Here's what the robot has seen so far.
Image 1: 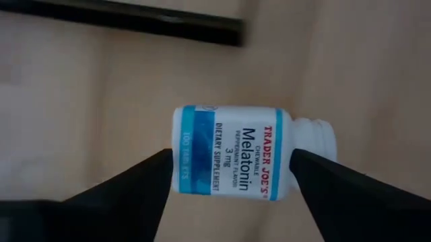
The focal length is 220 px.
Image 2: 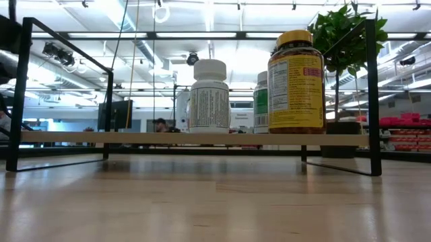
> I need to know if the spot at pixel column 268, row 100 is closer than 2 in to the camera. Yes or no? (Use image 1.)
No.
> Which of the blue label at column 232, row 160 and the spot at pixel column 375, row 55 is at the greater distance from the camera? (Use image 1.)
The spot at pixel column 375, row 55.
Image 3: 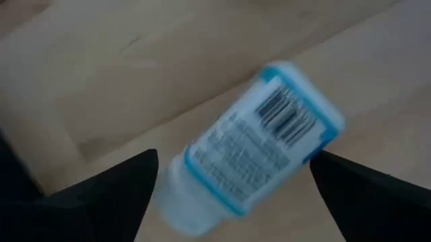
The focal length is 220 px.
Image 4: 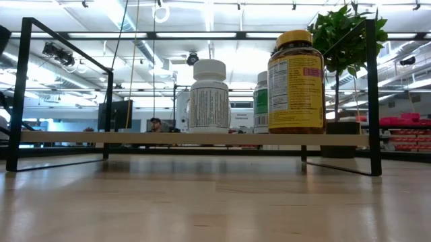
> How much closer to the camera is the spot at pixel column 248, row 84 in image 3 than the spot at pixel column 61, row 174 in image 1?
1.4 in.
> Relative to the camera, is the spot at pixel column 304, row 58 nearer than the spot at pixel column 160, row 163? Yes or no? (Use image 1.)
No.
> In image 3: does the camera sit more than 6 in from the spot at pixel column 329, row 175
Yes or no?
No.
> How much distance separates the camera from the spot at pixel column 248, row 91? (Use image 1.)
About 5.5 in.
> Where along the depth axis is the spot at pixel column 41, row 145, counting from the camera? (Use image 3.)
About 5.8 in.
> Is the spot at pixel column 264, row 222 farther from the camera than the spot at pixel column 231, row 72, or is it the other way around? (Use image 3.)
The spot at pixel column 264, row 222.
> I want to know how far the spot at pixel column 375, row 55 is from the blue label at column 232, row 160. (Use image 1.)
About 4.3 in.
